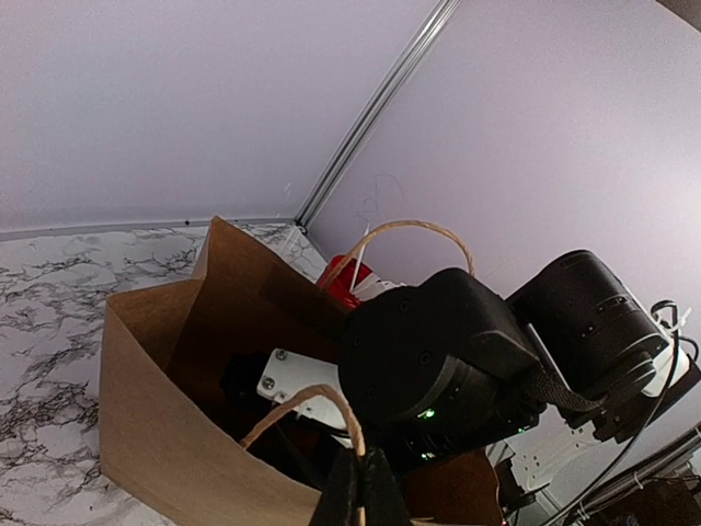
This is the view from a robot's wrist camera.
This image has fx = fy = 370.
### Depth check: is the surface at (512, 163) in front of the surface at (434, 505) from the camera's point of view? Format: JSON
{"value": false}

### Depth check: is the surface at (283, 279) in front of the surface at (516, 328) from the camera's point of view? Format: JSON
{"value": false}

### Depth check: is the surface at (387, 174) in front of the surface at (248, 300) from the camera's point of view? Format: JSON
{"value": false}

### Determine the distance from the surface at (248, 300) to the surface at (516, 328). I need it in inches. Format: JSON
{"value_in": 8}

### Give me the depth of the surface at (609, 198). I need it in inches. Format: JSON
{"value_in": 22}

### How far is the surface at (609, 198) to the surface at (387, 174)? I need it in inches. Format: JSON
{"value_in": 20}

